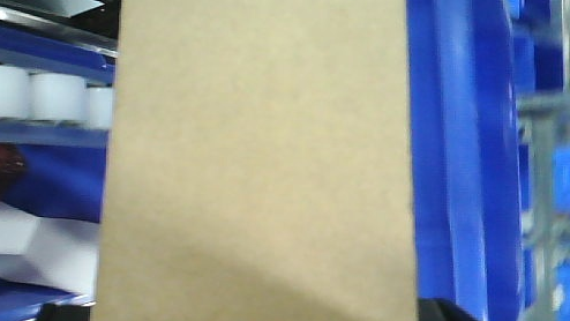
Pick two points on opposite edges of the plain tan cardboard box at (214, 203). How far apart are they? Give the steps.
Physical size ≈ 5.0 cm
Edge pixels: (105, 203), (412, 203)
Size in pixels = 412 - 105 = 307 px
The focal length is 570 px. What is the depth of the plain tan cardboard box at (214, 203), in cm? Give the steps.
Depth = focal length · physical size / size in pixels = 570 · 5.0 / 307 = 9.3 cm
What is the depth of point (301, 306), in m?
0.089
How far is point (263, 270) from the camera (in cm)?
9.1
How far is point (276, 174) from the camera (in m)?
0.094
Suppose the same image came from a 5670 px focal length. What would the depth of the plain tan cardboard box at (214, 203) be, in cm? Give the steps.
Depth = focal length · physical size / size in pixels = 5670 · 5.0 / 307 = 92.3 cm
